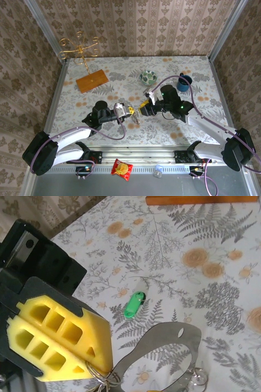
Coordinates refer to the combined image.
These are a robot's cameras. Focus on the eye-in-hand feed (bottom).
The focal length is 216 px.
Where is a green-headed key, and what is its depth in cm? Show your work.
Position in the image: (134, 304)
Endpoints: (126, 317), (142, 291)
Size in pixels = sqrt((142 - 126)^2 + (317 - 291)^2) = 31 px
Real size: about 4.9 cm
Distance = focal length * real size / size in pixels = 216 * 4.9 / 31 = 34.1 cm
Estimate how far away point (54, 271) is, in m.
0.17
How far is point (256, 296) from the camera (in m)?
0.28
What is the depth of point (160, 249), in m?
0.39
